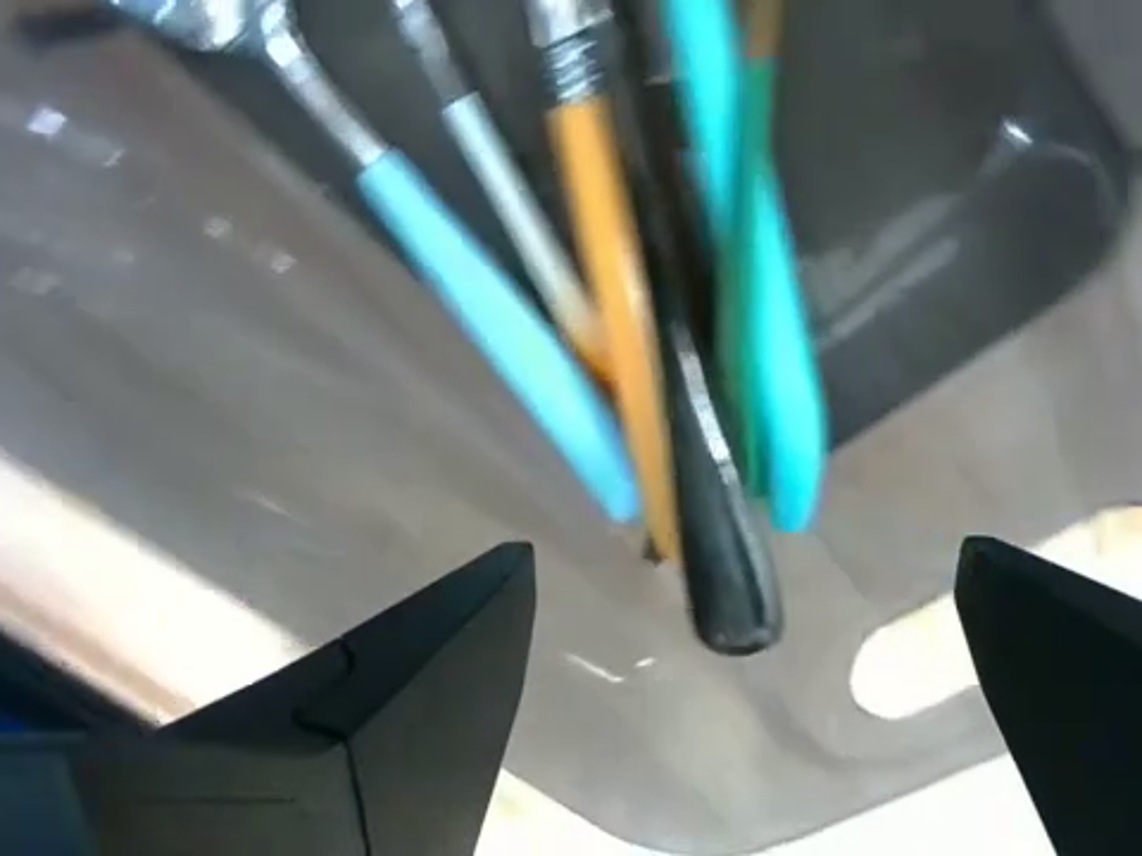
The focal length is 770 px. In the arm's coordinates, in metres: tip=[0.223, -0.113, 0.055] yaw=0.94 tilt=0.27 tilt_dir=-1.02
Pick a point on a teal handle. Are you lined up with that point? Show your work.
Teal handle: at (498, 319)
Going straight down, the gripper lands at: (756, 408)
Offset right in the image ~ -0.053 m
Offset up in the image ~ 0.010 m
Image right, in the arm's axes = (cos(yaw), sin(yaw)) = (cos(0.94), sin(0.94)) = (0.590, 0.808)
Image up, in the arm's axes = (-sin(yaw), cos(yaw)) = (-0.808, 0.590)
Move = offset right * image right + offset up * image up = -0.053 * (0.590, 0.808) + 0.010 * (-0.808, 0.590) = (-0.039, -0.037) m
Target = tip + move = (0.223, -0.113) + (-0.039, -0.037) = (0.184, -0.150) m
Length of the move = sqrt((-0.039)**2 + (-0.037)**2) = 0.054 m
Lined up (within 0.02 m)? 0.054 >= 0.02, so no
